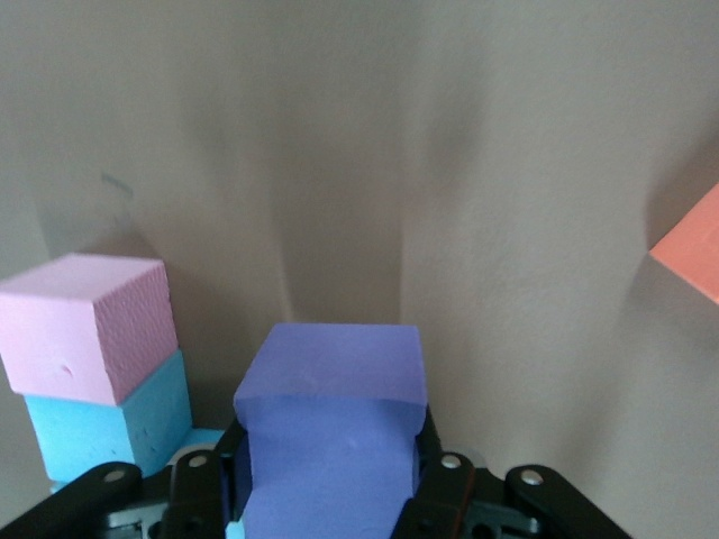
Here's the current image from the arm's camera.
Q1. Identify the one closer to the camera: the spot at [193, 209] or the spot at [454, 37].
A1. The spot at [454, 37] is nearer the lens.

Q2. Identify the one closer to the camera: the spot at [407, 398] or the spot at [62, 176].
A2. The spot at [407, 398] is nearer the lens.

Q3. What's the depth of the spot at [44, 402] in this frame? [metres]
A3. 0.234 m or so.

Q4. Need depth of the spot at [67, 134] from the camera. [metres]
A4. Its depth is about 0.238 m.

